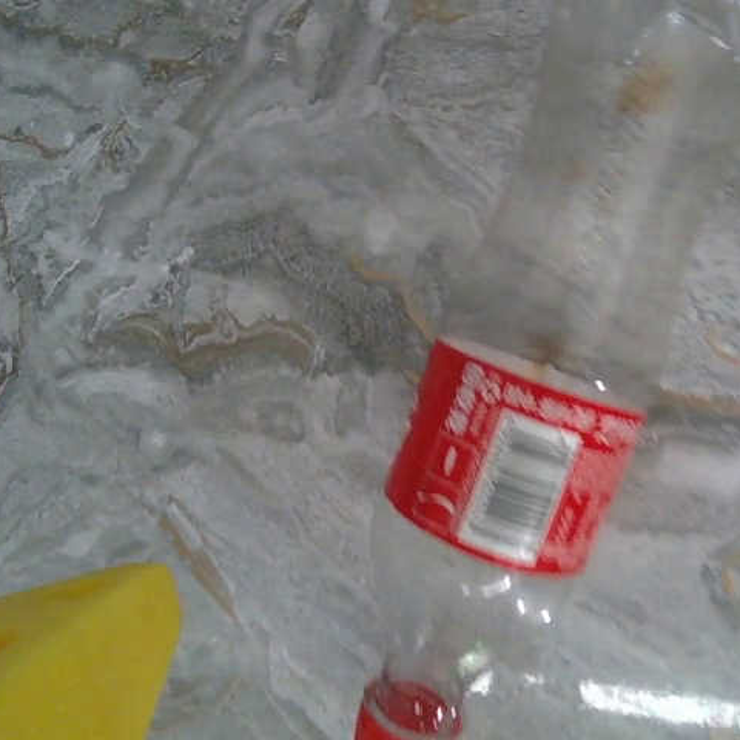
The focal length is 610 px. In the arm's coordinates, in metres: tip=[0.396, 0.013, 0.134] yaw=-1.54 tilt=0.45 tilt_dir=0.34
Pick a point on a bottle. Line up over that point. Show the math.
Bottle: pixel (458, 571)
Where the gripper would land: (498, 513)
Gap right in the picture ≈ -0.012 m
Gap up in the picture ≈ -0.019 m
Picture right, in the arm's axes = (cos(yaw), sin(yaw)) = (cos(-1.54), sin(-1.54)) = (0.031, -1.000)
Picture up, in the arm's axes = (-sin(yaw), cos(yaw)) = (1.000, 0.031)
Move = gap right × picture right + gap up × picture up = -0.012 × (0.031, -1.000) + (-0.019) × (1.000, 0.031) = (-0.019, 0.011) m
New position = tip + move = (0.396, 0.013) + (-0.019, 0.011) = (0.377, 0.024) m
Distance to move = √((-0.019)² + 0.011²) = 0.022 m
Lined up before moving (within 0.02 m)? 0.022 ≥ 0.02, so no
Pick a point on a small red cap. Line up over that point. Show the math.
Small red cap: pixel (413, 708)
Where the gripper would land: (498, 513)
Gap right in the picture ≈ -0.028 m
Gap up in the picture ≈ -0.065 m
Picture right, in the arm's axes = (cos(yaw), sin(yaw)) = (cos(-1.54), sin(-1.54)) = (0.031, -1.000)
Picture up, in the arm's axes = (-sin(yaw), cos(yaw)) = (1.000, 0.031)
Move = gap right × picture right + gap up × picture up = -0.028 × (0.031, -1.000) + (-0.065) × (1.000, 0.031) = (-0.066, 0.026) m
New position = tip + move = (0.396, 0.013) + (-0.066, 0.026) = (0.330, 0.039) m
Distance to move = √((-0.066)² + 0.026²) = 0.071 m
Lined up before moving (within 0.02 m)? 0.071 ≥ 0.02, so no
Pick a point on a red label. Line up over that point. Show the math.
Red label: pixel (509, 466)
Where the gripper would land: (498, 513)
Gap right in the picture ≈ 0.002 m
Gap up in the picture ≈ 0.011 m
Picture right, in the arm's axes = (cos(yaw), sin(yaw)) = (cos(-1.54), sin(-1.54)) = (0.031, -1.000)
Picture up, in the arm's axes = (-sin(yaw), cos(yaw)) = (1.000, 0.031)
Move = gap right × picture right + gap up × picture up = 0.002 × (0.031, -1.000) + 0.011 × (1.000, 0.031) = (0.011, -0.002) m
New position = tip + move = (0.396, 0.013) + (0.011, -0.002) = (0.407, 0.011) m
Distance to move = √(0.011² + (-0.002)²) = 0.011 m
Lined up before moving (within 0.02 m)? 0.011 < 0.02, so yes
